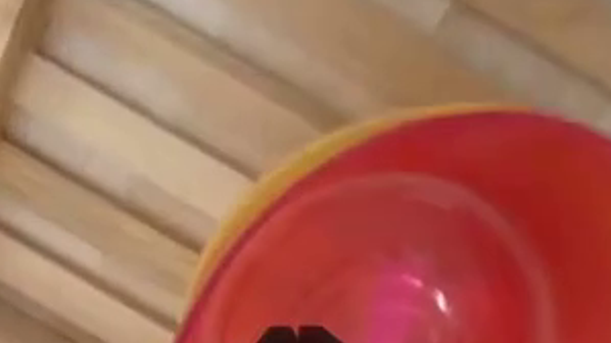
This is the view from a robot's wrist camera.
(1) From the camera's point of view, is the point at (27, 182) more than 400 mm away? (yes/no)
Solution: No.
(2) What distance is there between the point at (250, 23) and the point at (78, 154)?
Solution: 59 mm.
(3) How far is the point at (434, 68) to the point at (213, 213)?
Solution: 68 mm.
